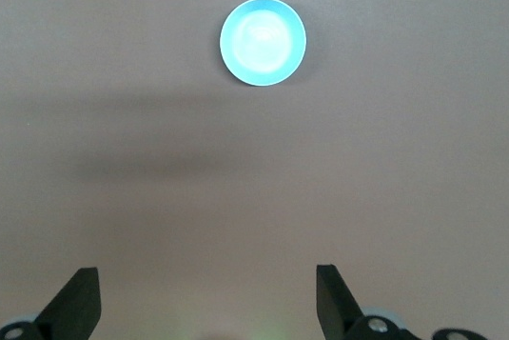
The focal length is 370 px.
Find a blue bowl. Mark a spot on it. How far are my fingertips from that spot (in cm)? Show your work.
Where the fingertips would meet: at (208, 271), depth ≈ 16.4 cm
Blue bowl: at (264, 41), depth ≈ 54.6 cm
Forward = object depth - fingertip depth = 54.6 - 16.4 = 38.2 cm
Right of the fingertips ≈ 5.7 cm
Down from the fingertips ≈ -20.2 cm
Straight-line distance = √(forward² + right² + down²) = √(38.2² + 5.7² + (-20.2)²) = 43.6 cm
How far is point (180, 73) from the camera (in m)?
0.568
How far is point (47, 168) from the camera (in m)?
0.612
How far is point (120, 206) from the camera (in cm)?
62.3
